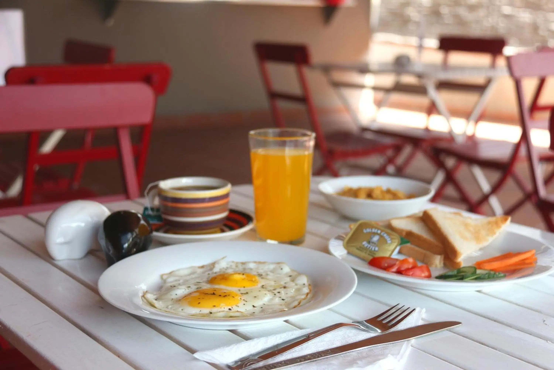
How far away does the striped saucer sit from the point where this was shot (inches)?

46

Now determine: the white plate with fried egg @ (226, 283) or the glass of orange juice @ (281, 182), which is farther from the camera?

glass of orange juice

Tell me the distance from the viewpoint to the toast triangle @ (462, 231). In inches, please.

44

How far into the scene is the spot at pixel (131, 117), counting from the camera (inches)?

61

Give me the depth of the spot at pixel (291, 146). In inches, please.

46

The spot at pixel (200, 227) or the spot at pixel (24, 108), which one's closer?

spot at pixel (200, 227)

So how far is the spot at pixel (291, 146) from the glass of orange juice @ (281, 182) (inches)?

2

